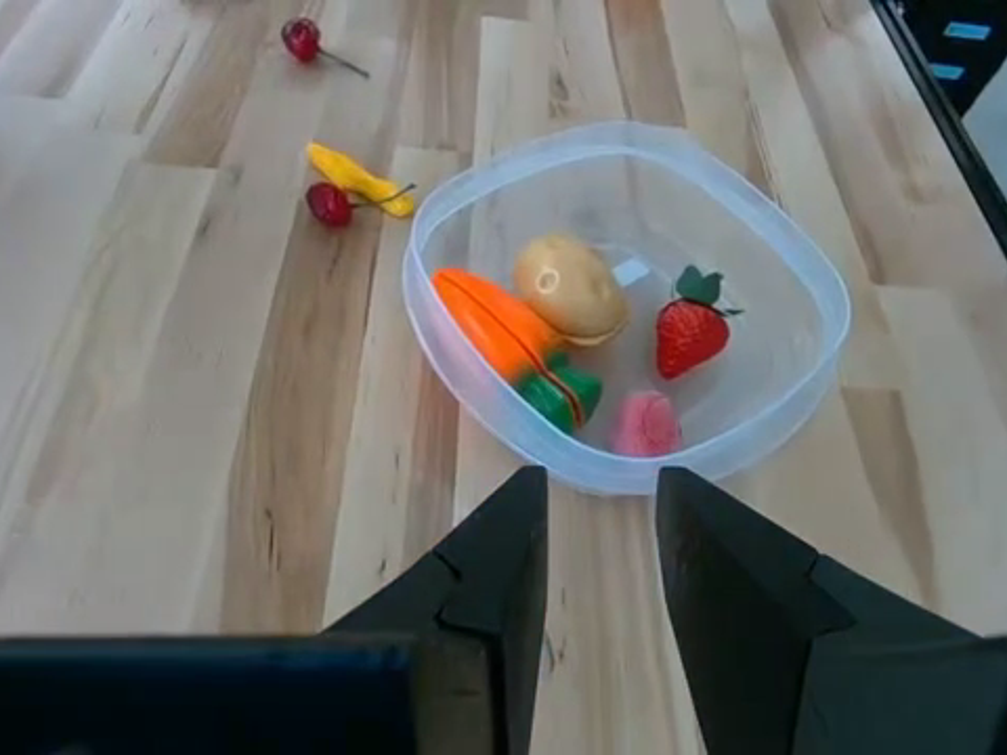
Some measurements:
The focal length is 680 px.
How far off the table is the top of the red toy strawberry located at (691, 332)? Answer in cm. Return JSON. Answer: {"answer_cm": 4.1}
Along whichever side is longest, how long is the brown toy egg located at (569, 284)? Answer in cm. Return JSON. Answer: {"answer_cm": 5.6}
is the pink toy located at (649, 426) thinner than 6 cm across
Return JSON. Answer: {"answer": true}
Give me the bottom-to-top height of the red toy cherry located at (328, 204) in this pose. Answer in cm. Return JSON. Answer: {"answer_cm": 1.6}
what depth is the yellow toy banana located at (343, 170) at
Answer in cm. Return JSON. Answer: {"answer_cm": 34.9}
